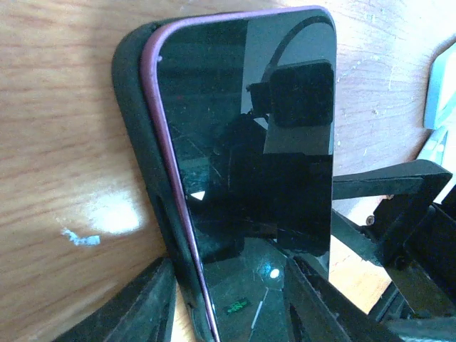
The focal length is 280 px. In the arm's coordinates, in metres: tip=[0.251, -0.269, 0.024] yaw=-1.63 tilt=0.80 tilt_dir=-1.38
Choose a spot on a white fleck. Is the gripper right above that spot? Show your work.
White fleck: pixel (76, 239)
Spot straight below the gripper: (226, 272)
Error right in the picture ≈ -0.041 m
Error up in the picture ≈ 0.022 m
Picture right, in the arm's axes = (cos(yaw), sin(yaw)) = (cos(-1.63), sin(-1.63)) = (-0.059, -0.998)
Picture up, in the arm's axes = (-sin(yaw), cos(yaw)) = (0.998, -0.059)
Move = error right × picture right + error up × picture up = -0.041 × (-0.059, -0.998) + 0.022 × (0.998, -0.059) = (0.024, 0.040) m
Target = tip + move = (0.251, -0.269) + (0.024, 0.040) = (0.275, -0.229) m
Distance to move = √(0.024² + 0.040²) = 0.047 m
Lined up (within 0.02 m)? 0.047 ≥ 0.02, so no
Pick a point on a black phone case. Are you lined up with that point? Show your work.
Black phone case: pixel (132, 107)
Spot straight below the gripper: (226, 272)
Error right in the picture ≈ -0.026 m
Error up in the picture ≈ 0.056 m
Picture right, in the arm's axes = (cos(yaw), sin(yaw)) = (cos(-1.63), sin(-1.63)) = (-0.059, -0.998)
Picture up, in the arm's axes = (-sin(yaw), cos(yaw)) = (0.998, -0.059)
Move = error right × picture right + error up × picture up = -0.026 × (-0.059, -0.998) + 0.056 × (0.998, -0.059) = (0.057, 0.023) m
Target = tip + move = (0.251, -0.269) + (0.057, 0.023) = (0.308, -0.246) m
Distance to move = √(0.057² + 0.023²) = 0.061 m
Lined up (within 0.02 m)? 0.061 ≥ 0.02, so no
